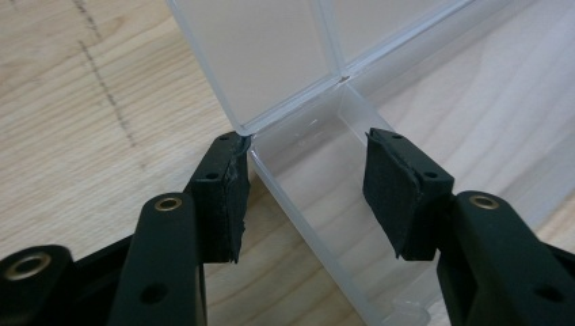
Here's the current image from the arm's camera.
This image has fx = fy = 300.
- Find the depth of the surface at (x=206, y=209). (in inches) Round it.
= 3
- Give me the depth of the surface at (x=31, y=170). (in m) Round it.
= 0.11
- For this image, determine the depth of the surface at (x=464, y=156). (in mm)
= 114
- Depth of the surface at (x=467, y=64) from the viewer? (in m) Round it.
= 0.13
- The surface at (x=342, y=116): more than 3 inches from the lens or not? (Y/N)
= Y
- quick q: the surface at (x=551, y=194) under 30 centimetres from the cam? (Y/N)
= Y
